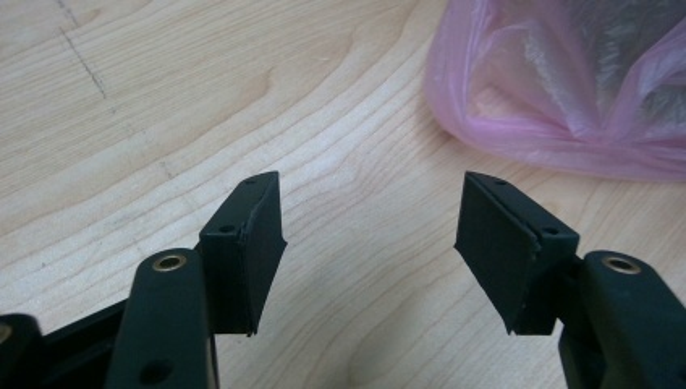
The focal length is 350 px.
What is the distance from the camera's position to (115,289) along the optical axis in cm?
11.9

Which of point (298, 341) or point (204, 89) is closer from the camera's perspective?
point (298, 341)

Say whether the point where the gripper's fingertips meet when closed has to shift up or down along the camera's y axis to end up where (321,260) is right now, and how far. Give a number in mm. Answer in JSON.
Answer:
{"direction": "down", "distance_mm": 21}

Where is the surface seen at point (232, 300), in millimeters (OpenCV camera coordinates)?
(-24, 23, 75)

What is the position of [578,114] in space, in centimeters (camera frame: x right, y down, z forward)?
(10.5, -3.6, 15.5)

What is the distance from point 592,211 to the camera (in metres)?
0.140

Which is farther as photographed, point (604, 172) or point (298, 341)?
point (604, 172)

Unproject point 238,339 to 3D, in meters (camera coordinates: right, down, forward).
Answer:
(-0.034, 0.046, 0.113)

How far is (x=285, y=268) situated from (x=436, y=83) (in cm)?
11.0

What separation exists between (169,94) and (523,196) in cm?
15.4

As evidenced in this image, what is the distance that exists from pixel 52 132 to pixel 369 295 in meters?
0.150

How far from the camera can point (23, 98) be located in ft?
0.520

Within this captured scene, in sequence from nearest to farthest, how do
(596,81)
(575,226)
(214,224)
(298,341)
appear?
1. (214,224)
2. (298,341)
3. (575,226)
4. (596,81)

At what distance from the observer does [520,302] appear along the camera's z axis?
75 mm

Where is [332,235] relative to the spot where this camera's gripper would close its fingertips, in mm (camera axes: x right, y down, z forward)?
(-14, 13, 19)

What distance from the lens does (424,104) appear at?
0.541ft

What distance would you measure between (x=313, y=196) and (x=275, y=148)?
0.029 m

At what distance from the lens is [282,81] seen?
169 mm

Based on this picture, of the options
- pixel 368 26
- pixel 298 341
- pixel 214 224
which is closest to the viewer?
pixel 214 224

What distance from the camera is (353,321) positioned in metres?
0.116

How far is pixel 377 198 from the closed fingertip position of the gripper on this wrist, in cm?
2.8

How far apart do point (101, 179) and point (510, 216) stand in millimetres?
148

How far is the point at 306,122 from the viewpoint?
0.157 m

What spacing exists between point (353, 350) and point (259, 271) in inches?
1.90

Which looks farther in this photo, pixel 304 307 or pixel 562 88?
pixel 562 88

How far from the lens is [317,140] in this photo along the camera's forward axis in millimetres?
152

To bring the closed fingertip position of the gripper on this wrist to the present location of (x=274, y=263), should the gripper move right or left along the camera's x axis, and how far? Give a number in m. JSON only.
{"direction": "left", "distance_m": 0.029}
